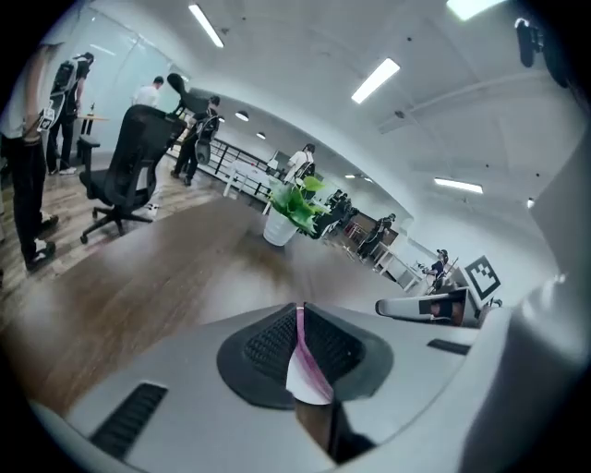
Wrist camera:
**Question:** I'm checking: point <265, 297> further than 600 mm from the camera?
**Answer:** no

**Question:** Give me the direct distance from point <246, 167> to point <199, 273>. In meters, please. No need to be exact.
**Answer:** 2.73 m

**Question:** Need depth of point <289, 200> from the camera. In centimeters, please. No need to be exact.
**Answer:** 38 cm

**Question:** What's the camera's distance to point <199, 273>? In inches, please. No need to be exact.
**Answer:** 8 in

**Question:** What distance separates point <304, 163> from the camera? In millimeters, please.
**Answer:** 2252 mm

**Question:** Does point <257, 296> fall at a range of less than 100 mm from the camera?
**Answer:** no

